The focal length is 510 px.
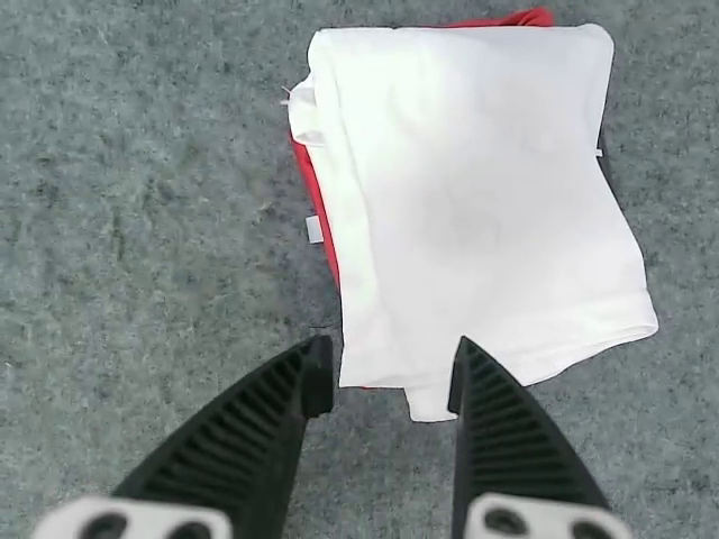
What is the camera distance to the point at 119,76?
27.1 cm

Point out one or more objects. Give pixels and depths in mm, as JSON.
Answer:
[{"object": "white shirt", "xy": [472, 191], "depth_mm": 224}]

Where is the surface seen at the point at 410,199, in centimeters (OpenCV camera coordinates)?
(1.7, -3.0, 21.6)

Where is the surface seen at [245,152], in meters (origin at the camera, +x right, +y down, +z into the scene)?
(-0.069, -0.065, 0.279)

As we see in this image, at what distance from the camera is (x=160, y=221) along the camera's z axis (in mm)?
274

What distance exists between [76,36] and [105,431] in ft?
0.691

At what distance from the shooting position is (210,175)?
0.909 ft

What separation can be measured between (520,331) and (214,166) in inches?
7.17

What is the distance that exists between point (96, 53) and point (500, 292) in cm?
24.3

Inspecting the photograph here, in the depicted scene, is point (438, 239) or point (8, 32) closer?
point (438, 239)

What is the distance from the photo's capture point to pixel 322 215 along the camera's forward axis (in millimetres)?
252

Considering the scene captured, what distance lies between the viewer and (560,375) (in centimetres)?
30.5

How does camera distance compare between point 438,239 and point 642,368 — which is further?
point 642,368

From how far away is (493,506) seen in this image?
0.075 metres

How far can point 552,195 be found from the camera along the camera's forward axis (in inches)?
9.16

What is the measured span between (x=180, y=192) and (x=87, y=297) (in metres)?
0.074

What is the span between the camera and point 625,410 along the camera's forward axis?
311 millimetres

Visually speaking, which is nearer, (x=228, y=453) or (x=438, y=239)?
(x=228, y=453)
